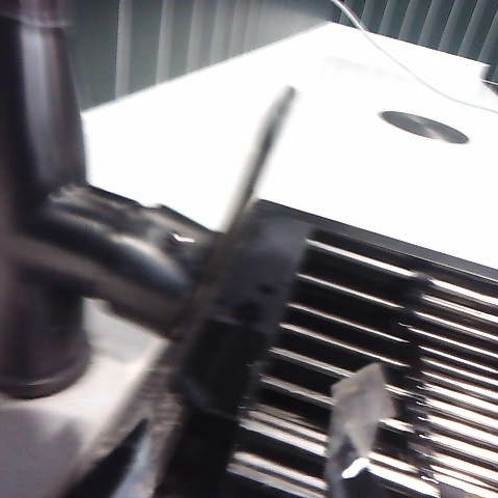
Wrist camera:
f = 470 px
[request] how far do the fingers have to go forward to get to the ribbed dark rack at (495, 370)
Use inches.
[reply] 9.0 in
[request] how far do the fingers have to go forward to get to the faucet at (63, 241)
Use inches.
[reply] 2.8 in
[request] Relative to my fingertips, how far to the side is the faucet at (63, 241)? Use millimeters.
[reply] left: 64 mm
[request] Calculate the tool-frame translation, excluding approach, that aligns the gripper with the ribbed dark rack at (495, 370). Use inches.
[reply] right: 7.1 in; down: 7.7 in
